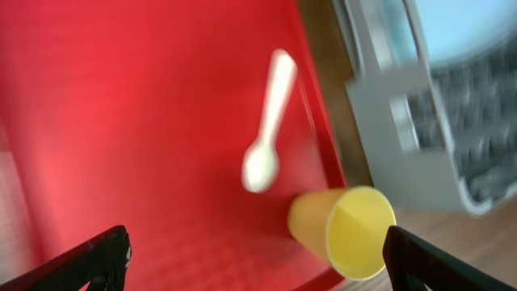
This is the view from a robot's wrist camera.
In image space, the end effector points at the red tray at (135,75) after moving up.
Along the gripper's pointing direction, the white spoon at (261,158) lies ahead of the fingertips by 17.3 cm.
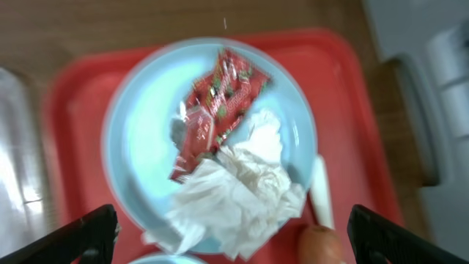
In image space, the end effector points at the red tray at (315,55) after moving up.
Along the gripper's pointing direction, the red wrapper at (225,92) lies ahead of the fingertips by 14.4 cm.
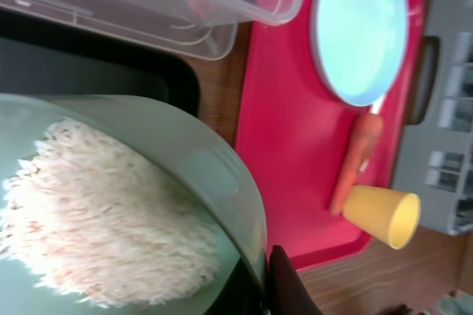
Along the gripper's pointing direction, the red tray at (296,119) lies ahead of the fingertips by 24.7 cm.
